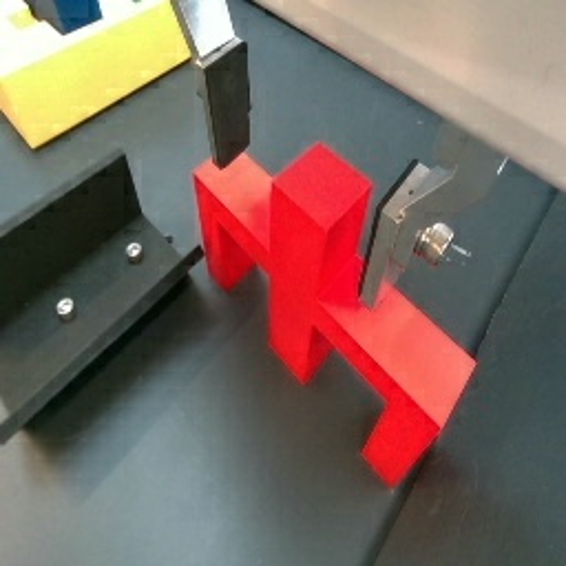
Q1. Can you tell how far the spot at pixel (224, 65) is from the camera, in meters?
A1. 0.151 m

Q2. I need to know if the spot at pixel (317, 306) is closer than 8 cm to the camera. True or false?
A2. False

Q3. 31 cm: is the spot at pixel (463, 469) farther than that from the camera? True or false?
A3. False

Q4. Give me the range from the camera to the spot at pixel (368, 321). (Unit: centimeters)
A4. 15.1 cm

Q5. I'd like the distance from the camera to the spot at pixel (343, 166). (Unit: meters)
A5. 0.148 m

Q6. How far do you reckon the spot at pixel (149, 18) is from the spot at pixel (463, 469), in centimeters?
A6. 37.6 cm

